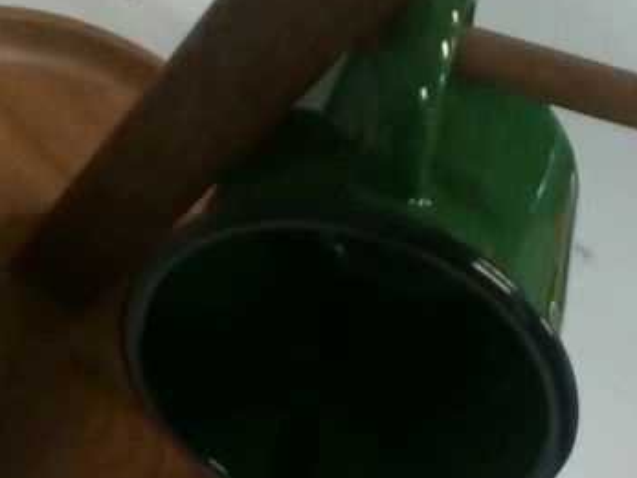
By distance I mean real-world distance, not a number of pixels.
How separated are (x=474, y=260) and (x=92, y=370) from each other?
5.26 inches

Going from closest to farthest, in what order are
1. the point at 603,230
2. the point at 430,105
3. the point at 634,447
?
the point at 430,105, the point at 634,447, the point at 603,230

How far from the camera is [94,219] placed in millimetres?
265

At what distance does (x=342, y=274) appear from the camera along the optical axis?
0.293 metres

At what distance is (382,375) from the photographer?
276 millimetres

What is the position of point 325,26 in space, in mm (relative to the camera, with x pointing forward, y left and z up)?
(204, -1, 39)

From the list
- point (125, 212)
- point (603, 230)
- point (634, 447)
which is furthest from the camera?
point (603, 230)

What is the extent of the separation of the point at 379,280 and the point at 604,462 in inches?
6.44

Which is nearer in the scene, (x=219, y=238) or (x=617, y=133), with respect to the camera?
(x=219, y=238)

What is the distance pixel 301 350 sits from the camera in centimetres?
27.8

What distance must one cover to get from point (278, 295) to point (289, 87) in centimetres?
7.8

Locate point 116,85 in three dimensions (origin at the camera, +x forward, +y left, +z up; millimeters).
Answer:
(339, 61, 46)

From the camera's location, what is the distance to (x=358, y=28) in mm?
203

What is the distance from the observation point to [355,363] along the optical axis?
0.915 feet

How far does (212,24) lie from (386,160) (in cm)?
4.3

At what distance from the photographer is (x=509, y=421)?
240mm

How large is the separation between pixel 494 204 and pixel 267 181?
0.147 feet

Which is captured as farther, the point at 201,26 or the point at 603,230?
the point at 603,230

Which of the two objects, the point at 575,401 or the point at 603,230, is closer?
the point at 575,401

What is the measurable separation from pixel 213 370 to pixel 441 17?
10.3 centimetres

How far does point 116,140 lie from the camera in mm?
246

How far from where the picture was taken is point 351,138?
219 millimetres

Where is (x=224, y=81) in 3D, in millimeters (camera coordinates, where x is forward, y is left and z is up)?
(221, 18, 31)
